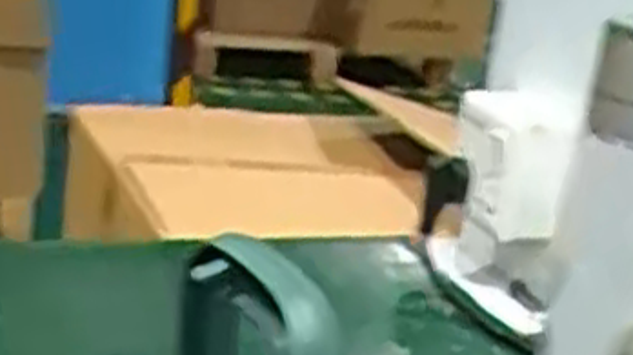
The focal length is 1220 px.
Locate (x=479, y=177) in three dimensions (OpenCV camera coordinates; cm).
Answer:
(11.5, 0.0, 88.4)

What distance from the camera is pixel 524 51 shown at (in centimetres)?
102.3

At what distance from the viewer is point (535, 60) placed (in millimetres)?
1029

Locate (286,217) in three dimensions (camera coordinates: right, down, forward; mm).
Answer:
(-30, 39, 1203)

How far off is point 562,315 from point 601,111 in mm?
132

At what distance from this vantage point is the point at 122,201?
46.19 inches

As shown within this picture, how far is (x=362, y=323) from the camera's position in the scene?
2.730 feet

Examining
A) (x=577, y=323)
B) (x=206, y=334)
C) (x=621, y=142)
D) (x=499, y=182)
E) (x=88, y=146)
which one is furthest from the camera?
(x=88, y=146)

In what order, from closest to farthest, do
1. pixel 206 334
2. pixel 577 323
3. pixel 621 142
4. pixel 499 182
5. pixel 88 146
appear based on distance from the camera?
pixel 206 334
pixel 621 142
pixel 577 323
pixel 499 182
pixel 88 146

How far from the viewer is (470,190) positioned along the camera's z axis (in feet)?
2.942

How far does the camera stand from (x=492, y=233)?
917mm

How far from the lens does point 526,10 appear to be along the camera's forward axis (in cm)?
101.3

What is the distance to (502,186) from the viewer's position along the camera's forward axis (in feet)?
2.877

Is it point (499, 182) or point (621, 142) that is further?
point (499, 182)

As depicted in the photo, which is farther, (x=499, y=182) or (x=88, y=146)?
(x=88, y=146)

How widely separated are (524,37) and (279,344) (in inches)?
24.03

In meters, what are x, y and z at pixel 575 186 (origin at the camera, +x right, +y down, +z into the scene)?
(0.143, 0.006, 0.691)

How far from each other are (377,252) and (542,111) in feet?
0.526

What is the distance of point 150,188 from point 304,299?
71.1 centimetres

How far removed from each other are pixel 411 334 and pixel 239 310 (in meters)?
0.350

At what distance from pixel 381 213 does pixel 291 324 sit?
76.9 cm

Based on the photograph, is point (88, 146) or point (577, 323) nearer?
point (577, 323)

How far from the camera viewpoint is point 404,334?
83.1 centimetres
